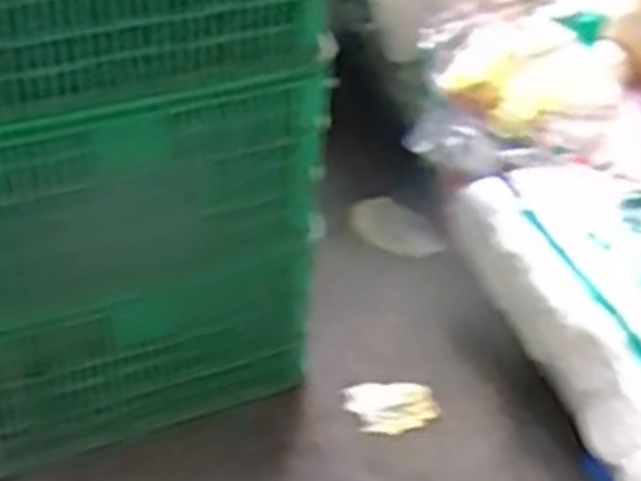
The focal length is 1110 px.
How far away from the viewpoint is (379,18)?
144.4cm

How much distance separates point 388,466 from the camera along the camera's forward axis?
4.951ft

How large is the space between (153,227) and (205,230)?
0.218 ft

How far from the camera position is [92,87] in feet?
3.578

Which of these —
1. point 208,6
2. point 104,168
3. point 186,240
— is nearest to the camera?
point 208,6

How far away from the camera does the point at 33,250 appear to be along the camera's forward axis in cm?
123.0

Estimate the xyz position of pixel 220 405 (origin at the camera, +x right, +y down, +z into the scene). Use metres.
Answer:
(-0.137, 0.226, 1.559)

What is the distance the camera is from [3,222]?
1.189 m

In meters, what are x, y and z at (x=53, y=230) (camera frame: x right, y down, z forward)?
(-0.291, -0.012, 1.222)

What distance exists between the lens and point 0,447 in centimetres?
146.3

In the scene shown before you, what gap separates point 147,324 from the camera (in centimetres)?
135.9

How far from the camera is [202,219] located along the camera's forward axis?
4.270 ft

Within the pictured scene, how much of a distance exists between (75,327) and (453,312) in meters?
0.559

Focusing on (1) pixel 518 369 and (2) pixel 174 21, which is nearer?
(2) pixel 174 21

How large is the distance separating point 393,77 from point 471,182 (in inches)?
8.00

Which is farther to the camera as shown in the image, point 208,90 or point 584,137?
point 584,137

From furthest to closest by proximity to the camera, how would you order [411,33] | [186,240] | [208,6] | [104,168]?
[411,33], [186,240], [104,168], [208,6]

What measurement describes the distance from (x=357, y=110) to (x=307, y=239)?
0.555 meters

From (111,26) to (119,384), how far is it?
57.1cm

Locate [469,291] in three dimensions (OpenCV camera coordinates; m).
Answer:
(0.215, 0.073, 1.605)

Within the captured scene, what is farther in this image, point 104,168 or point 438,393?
point 438,393

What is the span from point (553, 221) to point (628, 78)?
0.224 meters

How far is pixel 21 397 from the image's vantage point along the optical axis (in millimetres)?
1398
